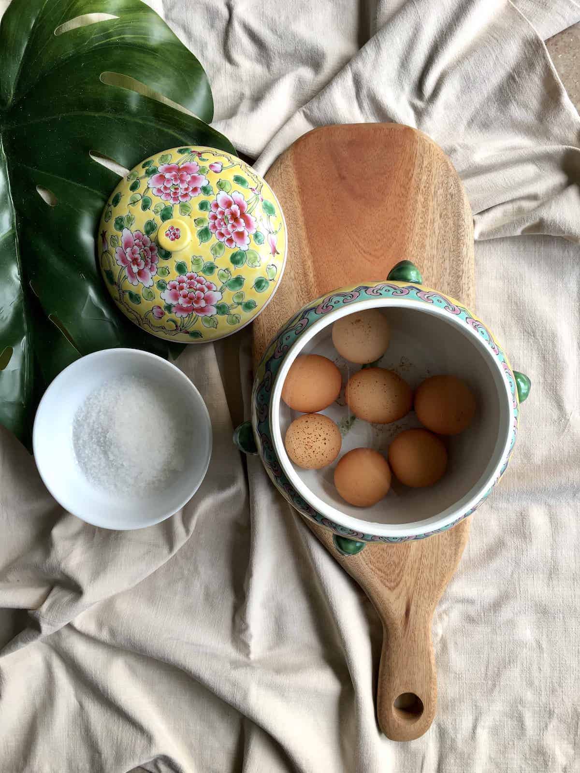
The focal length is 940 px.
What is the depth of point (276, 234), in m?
0.761
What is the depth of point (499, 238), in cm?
84.6
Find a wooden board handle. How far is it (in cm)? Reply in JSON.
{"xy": [404, 679], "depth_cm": 79.3}
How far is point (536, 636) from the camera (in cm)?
82.8
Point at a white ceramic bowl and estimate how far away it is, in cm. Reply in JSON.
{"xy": [66, 460], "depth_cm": 81.8}
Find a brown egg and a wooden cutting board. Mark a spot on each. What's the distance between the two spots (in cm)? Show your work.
Brown egg: pixel (378, 396), depth ≈ 66.5 cm
Wooden cutting board: pixel (359, 244), depth ≈ 79.0 cm
Difference in the image plane ≈ 12.7 cm
Depth difference = 79.0 - 66.5 = 12.5 cm
Total distance = √(difference in the image plane² + depth difference²) = √(12.7² + 12.5²) = 17.8 cm
